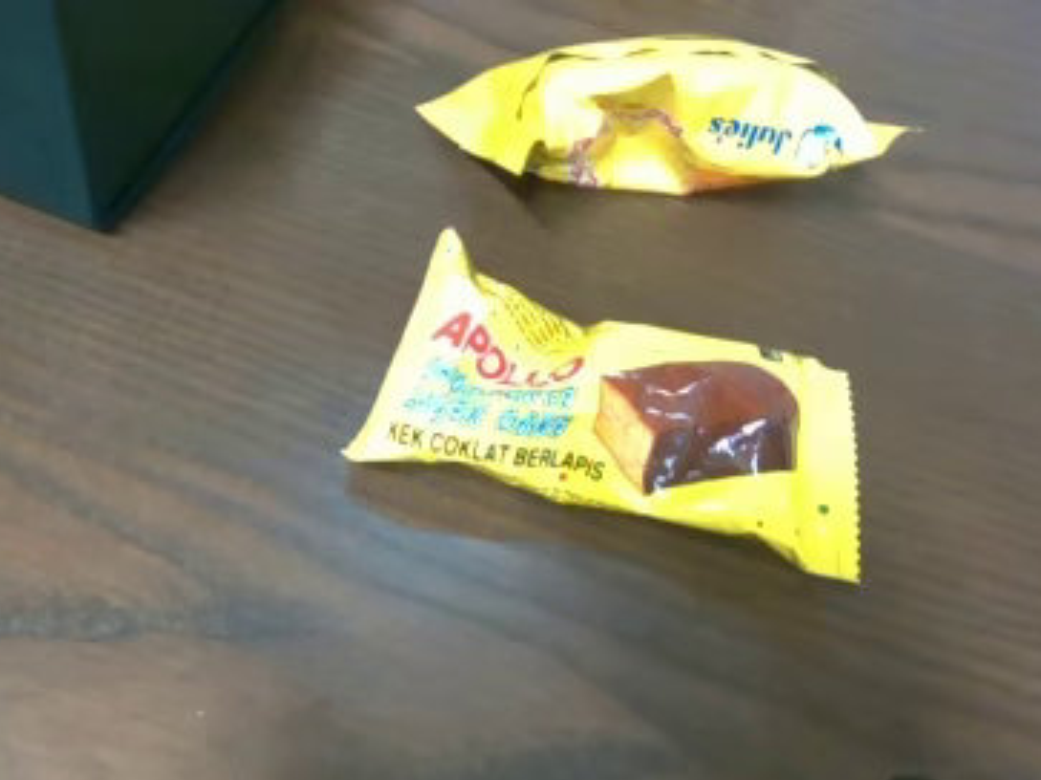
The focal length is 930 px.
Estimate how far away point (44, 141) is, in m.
0.204
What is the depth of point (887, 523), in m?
0.221
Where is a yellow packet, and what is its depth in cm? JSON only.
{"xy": [683, 428], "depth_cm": 19.5}
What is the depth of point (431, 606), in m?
0.195
